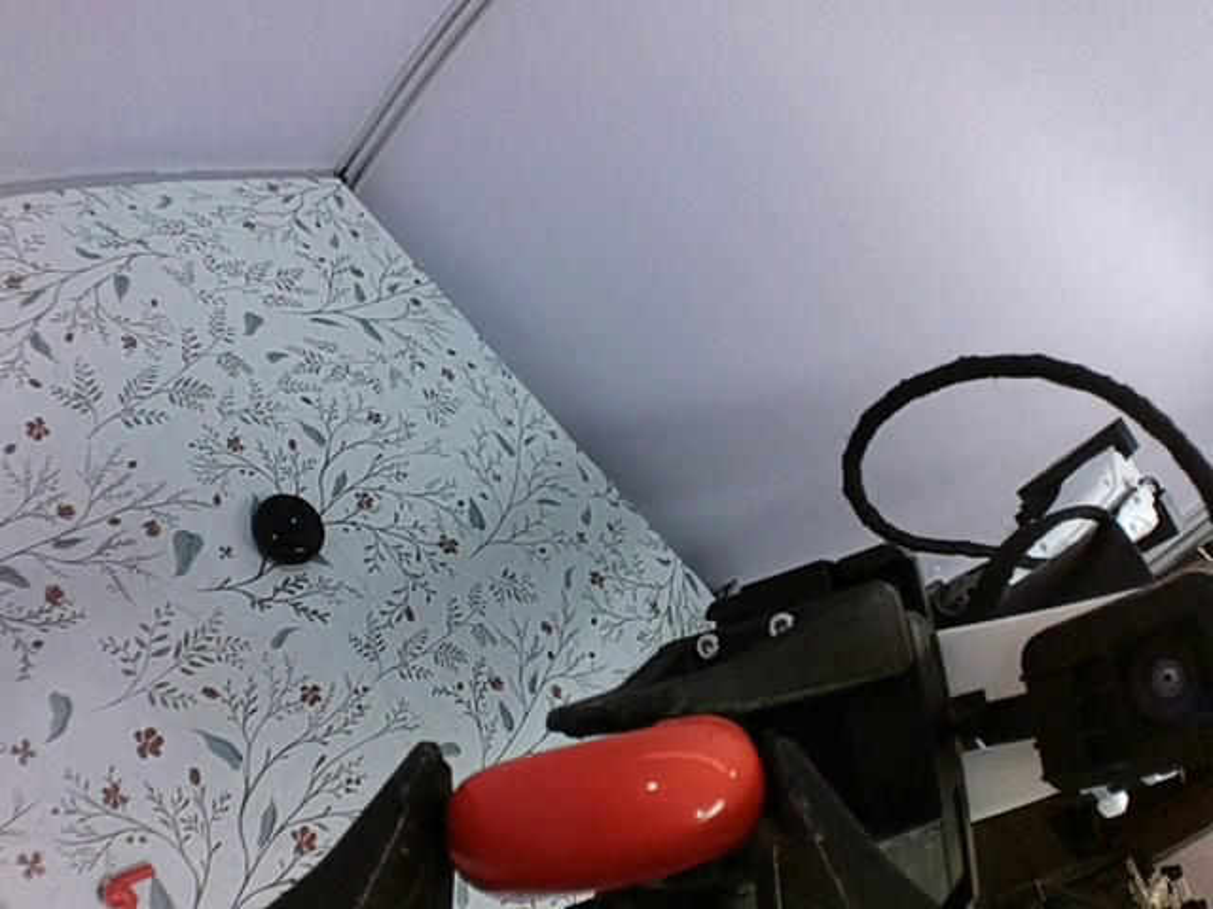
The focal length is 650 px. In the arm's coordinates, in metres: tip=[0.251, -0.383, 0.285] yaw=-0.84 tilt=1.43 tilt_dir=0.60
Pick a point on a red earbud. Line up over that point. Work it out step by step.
Red earbud: pixel (126, 883)
Where the gripper would land: (602, 773)
Gap right in the image: about -0.041 m
Gap up in the image: about -0.009 m
Image right, in the arm's axes = (cos(yaw), sin(yaw)) = (cos(-0.84), sin(-0.84)) = (0.667, -0.745)
Image up, in the arm's axes = (-sin(yaw), cos(yaw)) = (0.745, 0.667)
Move = gap right * image right + gap up * image up = -0.041 * (0.667, -0.745) + (-0.009) * (0.745, 0.667) = (-0.034, 0.025) m
Goal = tip + move = (0.251, -0.383) + (-0.034, 0.025) = (0.217, -0.358) m
Length of the move = sqrt((-0.034)^2 + 0.025^2) = 0.042 m
Lined up before moving (within 0.02 m)? 0.042 >= 0.02, so no
